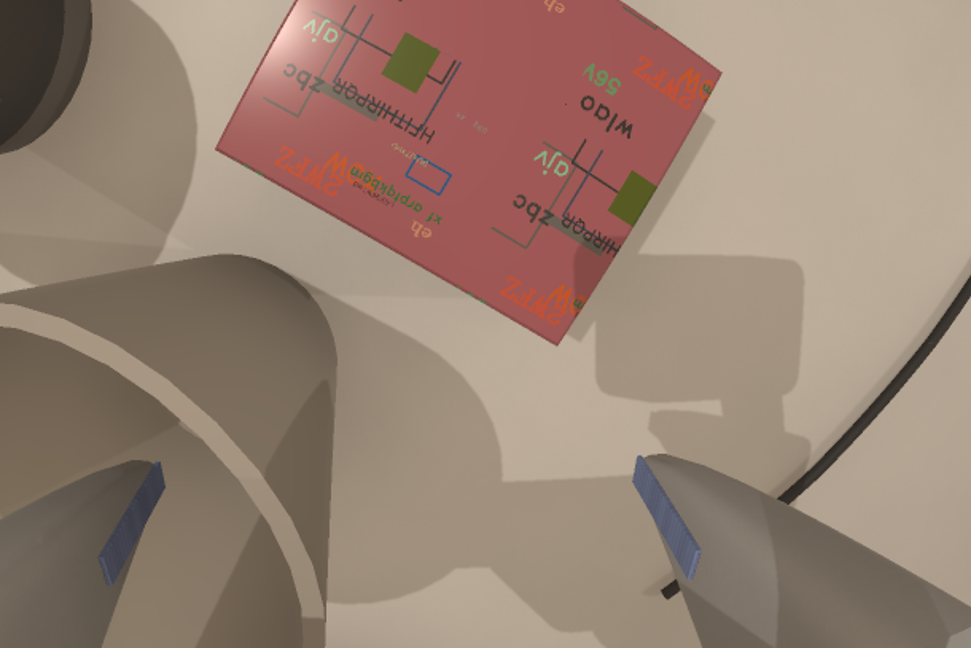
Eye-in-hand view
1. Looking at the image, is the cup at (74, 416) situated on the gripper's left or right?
Left.
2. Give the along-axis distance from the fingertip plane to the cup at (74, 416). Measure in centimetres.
3.7 cm.
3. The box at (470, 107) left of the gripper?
Nope.
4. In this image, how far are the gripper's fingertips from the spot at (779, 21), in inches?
6.0 in.
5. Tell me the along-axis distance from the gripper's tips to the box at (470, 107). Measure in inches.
1.3 in.
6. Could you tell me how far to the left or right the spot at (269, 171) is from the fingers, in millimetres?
Left by 25 mm.
